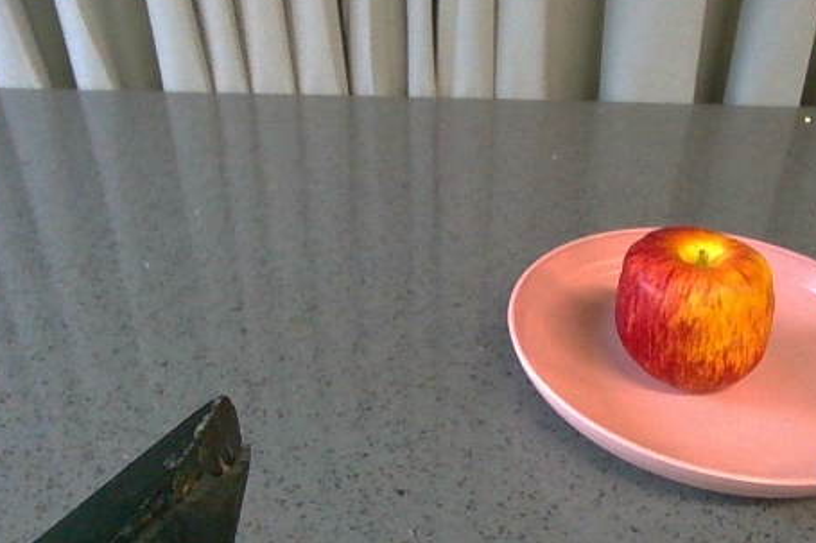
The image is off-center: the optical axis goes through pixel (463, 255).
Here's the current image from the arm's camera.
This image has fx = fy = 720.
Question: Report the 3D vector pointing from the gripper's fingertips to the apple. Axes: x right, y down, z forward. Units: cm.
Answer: (8.7, 0.1, 19.5)

